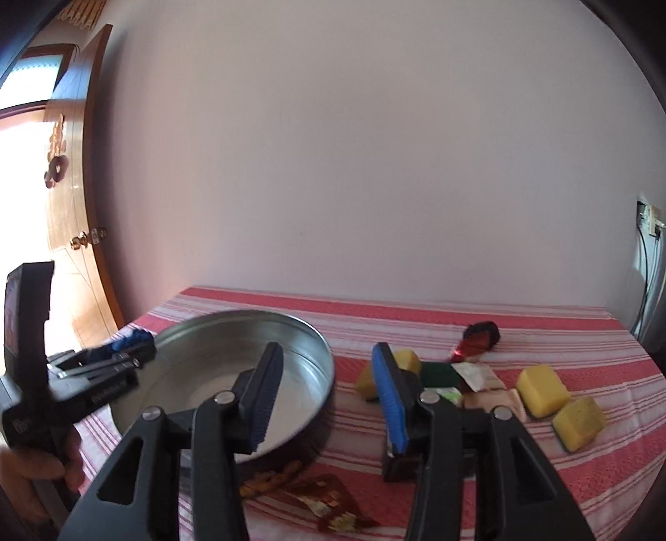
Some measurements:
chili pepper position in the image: Not in the image.
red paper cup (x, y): Not found.
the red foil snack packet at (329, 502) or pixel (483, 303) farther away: Pixel (483, 303).
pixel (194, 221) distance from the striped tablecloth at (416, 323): 54.4 cm.
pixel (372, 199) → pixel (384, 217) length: 3.8 cm.
